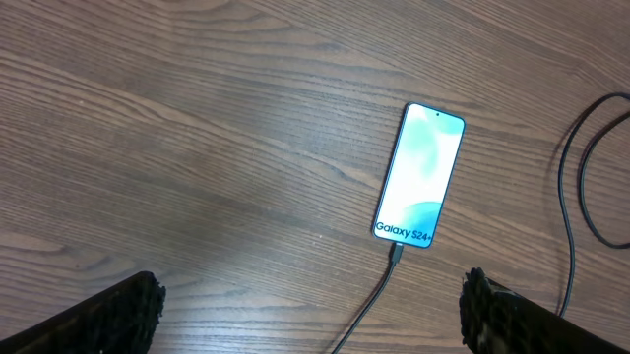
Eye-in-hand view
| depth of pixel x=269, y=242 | 35 centimeters |
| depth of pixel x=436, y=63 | 36 centimeters |
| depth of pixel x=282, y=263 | 35 centimeters |
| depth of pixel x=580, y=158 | 41 centimeters |
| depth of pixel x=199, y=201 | 33 centimeters |
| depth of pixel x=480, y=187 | 39 centimeters |
